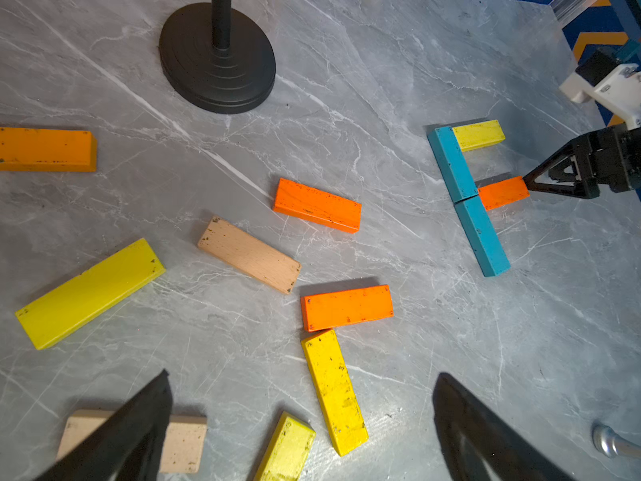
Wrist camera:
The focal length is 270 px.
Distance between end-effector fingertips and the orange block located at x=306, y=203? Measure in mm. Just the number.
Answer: 186
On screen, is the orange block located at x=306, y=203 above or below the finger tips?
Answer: above
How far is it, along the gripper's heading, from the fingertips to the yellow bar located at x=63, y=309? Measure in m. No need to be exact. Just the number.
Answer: 0.08
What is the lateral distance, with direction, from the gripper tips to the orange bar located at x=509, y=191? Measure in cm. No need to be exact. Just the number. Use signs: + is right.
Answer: +27
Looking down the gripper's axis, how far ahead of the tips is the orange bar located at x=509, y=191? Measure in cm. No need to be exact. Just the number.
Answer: 28
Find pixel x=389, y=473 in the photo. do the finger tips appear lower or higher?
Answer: higher
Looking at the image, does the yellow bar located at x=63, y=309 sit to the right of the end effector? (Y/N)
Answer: N
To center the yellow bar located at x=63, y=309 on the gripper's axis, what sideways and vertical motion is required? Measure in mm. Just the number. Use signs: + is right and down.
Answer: -169, +40
